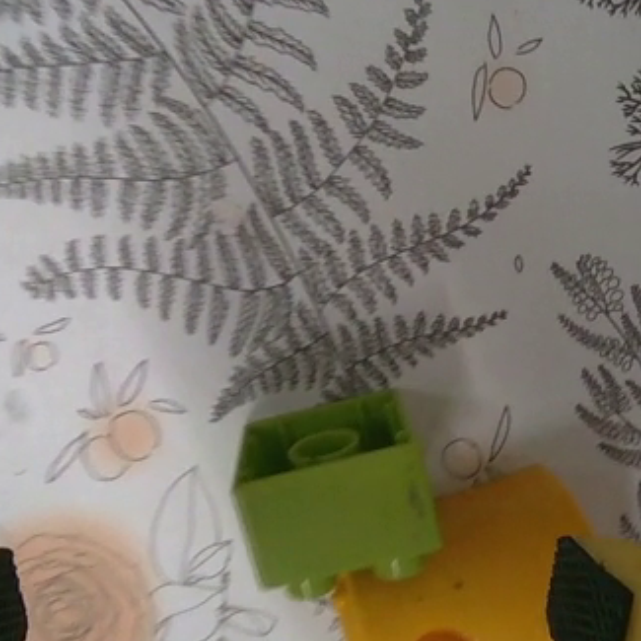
Question: If the lime green lego @ (334, 496) were pushed straight away from the orange-yellow lego @ (468, 624), which way would it move from the camera's view, left or right?
Answer: left

Question: With x set to the orange-yellow lego @ (468, 624)'s center column, would img[:, x:] contain the lime green lego @ (334, 496)'s center?
Answer: no

